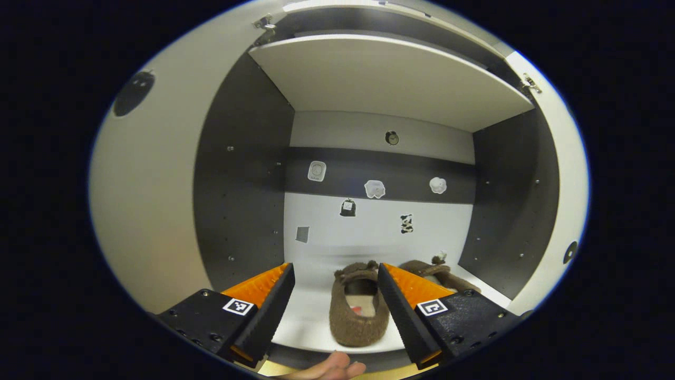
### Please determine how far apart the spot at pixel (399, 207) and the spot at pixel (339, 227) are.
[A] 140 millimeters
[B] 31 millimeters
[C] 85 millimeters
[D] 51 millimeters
[A]

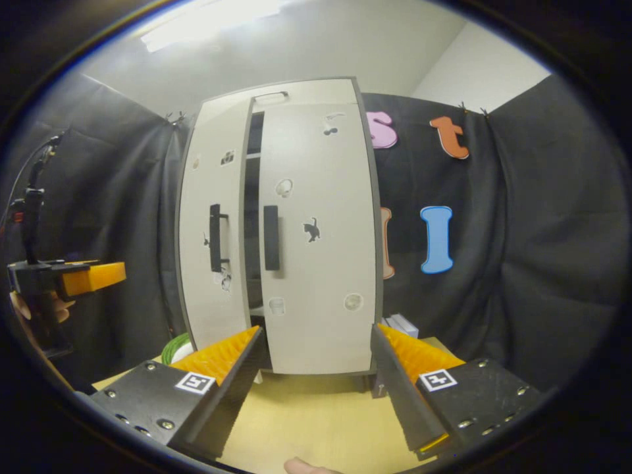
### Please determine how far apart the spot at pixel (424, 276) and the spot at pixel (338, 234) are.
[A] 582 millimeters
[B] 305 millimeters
[A]

